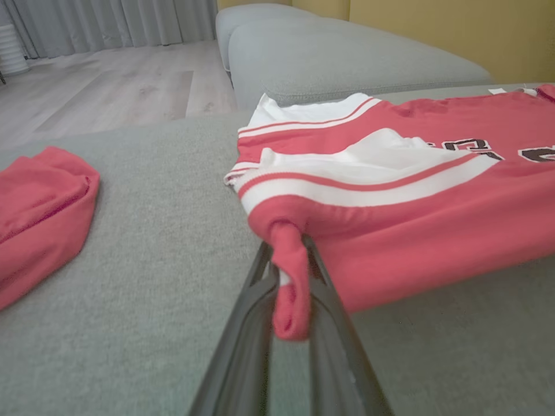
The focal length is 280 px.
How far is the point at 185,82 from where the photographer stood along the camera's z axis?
1874 millimetres

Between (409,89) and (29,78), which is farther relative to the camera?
(29,78)

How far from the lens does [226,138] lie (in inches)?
11.43

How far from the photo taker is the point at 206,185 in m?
0.22

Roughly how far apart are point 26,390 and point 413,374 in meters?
0.17

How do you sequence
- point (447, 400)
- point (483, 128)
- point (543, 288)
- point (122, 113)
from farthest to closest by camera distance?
point (122, 113) > point (483, 128) > point (543, 288) > point (447, 400)

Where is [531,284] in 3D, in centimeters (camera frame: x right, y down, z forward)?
(13.6, 4.1, 14.1)

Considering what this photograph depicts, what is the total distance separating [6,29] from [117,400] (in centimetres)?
332.2

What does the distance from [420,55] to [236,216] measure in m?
0.70

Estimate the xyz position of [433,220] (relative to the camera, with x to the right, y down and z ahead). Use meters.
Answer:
(0.068, 0.005, 0.121)

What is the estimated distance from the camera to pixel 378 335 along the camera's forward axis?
0.13 m

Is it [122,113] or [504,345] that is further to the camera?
[122,113]

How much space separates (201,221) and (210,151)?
99 mm

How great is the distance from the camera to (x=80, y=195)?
205mm

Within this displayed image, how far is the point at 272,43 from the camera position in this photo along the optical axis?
833mm

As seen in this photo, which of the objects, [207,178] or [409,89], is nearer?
[207,178]

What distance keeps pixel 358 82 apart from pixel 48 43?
367.9 centimetres

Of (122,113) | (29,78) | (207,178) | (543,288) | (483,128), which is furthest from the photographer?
(29,78)

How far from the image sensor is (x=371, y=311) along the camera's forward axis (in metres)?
0.14

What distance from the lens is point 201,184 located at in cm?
22.5

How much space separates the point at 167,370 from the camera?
12.2 centimetres

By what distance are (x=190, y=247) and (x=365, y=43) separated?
79.0cm

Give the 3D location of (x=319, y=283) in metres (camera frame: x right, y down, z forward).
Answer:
(0.012, 0.021, 0.078)
